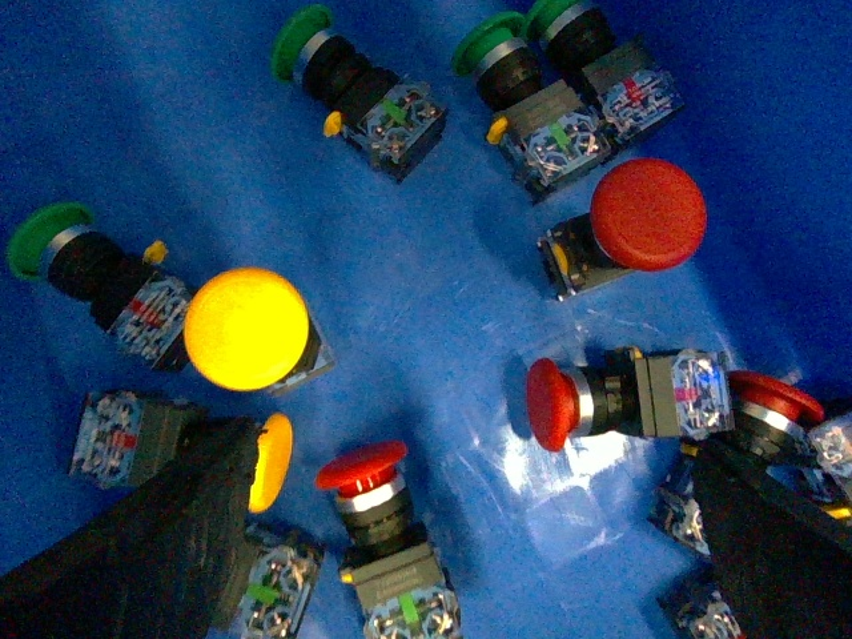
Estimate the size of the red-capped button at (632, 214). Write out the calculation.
Real size ~ 3.7 cm
Edge pixels: (591, 214), (706, 214)
Size in the image = 706 - 591 = 115 px
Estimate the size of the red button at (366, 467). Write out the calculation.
Real size ~ 3.5 cm
Edge pixels: (318, 487), (406, 452)
Size in the image = sqrt((406 - 318)**2 + (487 - 452)**2) = 95 px
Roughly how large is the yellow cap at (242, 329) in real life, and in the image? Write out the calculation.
Real size ~ 3.7 cm
Edge pixels: (184, 329), (308, 329)
Size in the image = 308 - 184 = 124 px
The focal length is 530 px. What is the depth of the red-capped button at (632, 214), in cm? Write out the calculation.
Depth = focal length * real size / size in the image = 530 * 3.7 / 115 = 17.1 cm
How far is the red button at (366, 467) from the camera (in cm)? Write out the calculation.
Depth = focal length * real size / size in the image = 530 * 3.5 / 95 = 19.5 cm
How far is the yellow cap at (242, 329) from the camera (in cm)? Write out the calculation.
Depth = focal length * real size / size in the image = 530 * 3.7 / 124 = 15.8 cm
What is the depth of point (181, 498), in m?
0.079
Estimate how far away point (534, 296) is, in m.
0.240
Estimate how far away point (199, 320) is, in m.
0.161
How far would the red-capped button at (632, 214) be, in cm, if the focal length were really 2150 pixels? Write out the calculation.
Depth = focal length * real size / size in the image = 2150 * 3.7 / 115 = 69.2 cm
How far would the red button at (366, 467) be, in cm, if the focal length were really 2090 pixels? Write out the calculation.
Depth = focal length * real size / size in the image = 2090 * 3.5 / 95 = 77.0 cm
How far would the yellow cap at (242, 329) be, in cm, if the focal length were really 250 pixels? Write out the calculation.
Depth = focal length * real size / size in the image = 250 * 3.7 / 124 = 7.5 cm
